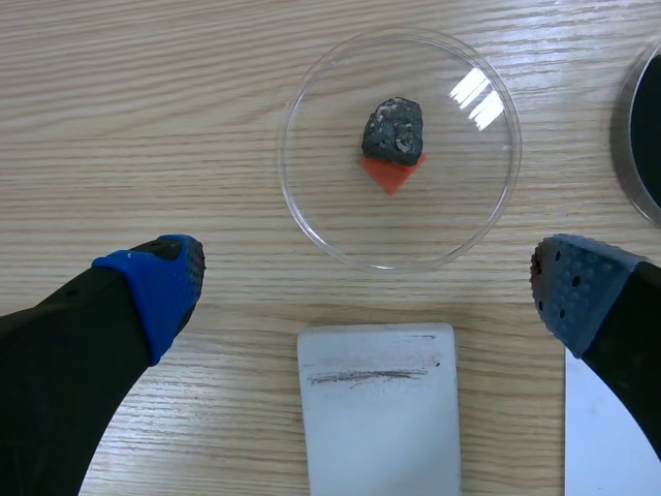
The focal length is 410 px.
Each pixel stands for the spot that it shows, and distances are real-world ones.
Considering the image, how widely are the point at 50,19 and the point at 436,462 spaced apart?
25.3 cm

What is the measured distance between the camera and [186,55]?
0.17 m

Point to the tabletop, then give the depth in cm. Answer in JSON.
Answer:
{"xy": [156, 103], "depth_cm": 17.7}

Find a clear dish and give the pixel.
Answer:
[453,175]

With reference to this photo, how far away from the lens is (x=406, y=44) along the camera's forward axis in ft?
0.52

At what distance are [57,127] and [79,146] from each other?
0.046ft

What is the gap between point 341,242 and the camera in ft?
0.56

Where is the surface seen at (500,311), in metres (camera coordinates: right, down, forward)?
(0.067, 0.023, 0.162)

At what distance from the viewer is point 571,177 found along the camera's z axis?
0.15 m

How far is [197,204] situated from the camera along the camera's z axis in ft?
0.58

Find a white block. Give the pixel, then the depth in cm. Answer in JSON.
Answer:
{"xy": [378, 412], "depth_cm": 15.9}

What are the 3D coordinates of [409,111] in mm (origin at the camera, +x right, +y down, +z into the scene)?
(27, -52, 147)

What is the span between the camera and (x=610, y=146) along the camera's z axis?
0.15 m

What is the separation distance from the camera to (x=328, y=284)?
172 millimetres

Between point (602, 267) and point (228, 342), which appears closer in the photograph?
point (602, 267)

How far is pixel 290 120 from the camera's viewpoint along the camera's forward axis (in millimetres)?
168

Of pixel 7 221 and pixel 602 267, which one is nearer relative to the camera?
pixel 602 267

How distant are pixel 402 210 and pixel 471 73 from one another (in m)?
0.06

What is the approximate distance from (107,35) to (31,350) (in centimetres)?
17.1

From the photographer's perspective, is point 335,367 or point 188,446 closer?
point 335,367
